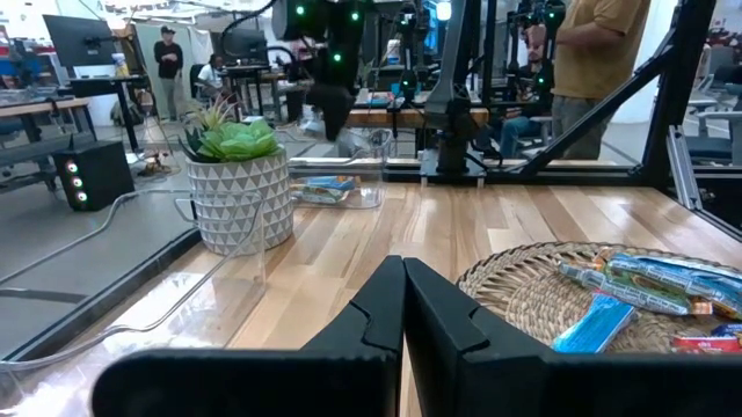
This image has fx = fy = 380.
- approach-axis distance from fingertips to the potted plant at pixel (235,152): 357 mm
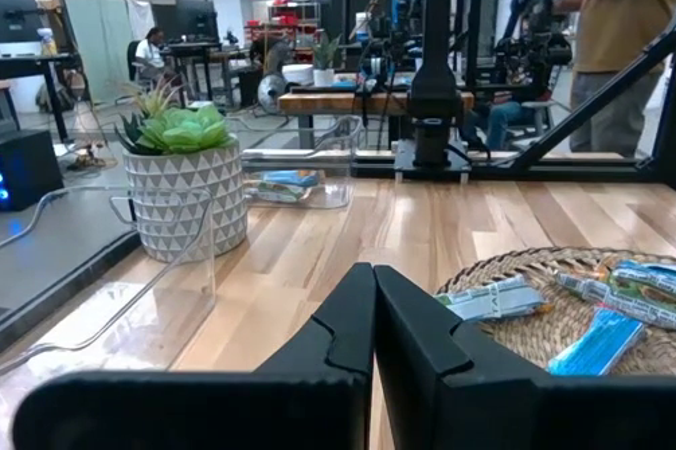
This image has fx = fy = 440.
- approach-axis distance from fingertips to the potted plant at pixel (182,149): 360 mm
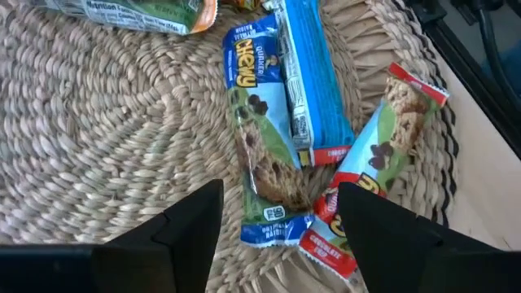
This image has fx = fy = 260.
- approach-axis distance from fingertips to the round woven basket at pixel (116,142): 53 mm
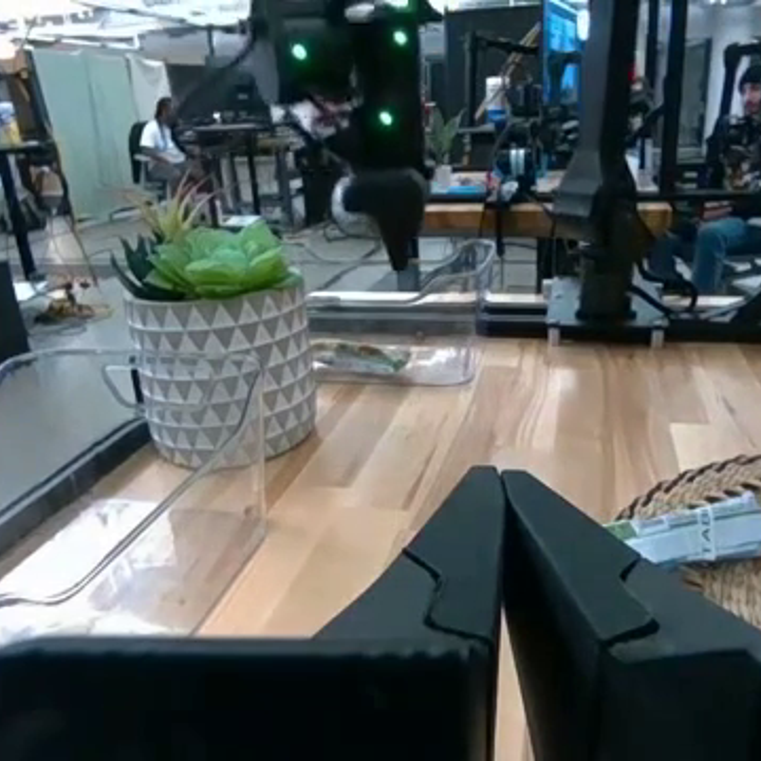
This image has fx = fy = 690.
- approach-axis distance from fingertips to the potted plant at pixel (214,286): 362 mm
